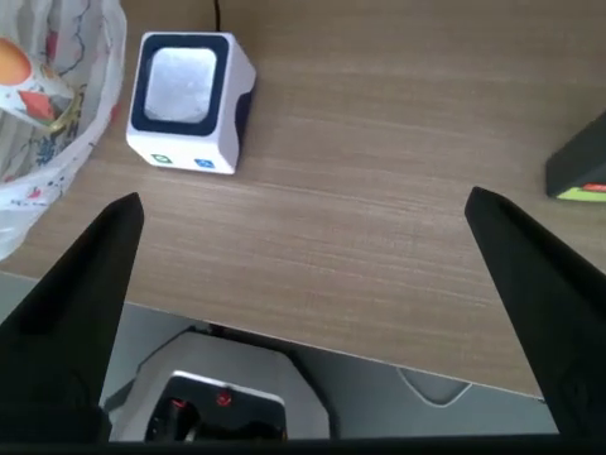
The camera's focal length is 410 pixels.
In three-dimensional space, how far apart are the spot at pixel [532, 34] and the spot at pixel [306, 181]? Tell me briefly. 245mm
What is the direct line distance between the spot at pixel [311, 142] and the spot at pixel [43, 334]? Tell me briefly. Roughly 349mm.
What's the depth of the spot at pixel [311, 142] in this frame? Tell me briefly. The depth is 400mm.
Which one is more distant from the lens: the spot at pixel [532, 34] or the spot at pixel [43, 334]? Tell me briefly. I'd go with the spot at pixel [532, 34].
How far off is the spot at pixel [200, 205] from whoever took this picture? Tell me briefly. I'd estimate 404mm.
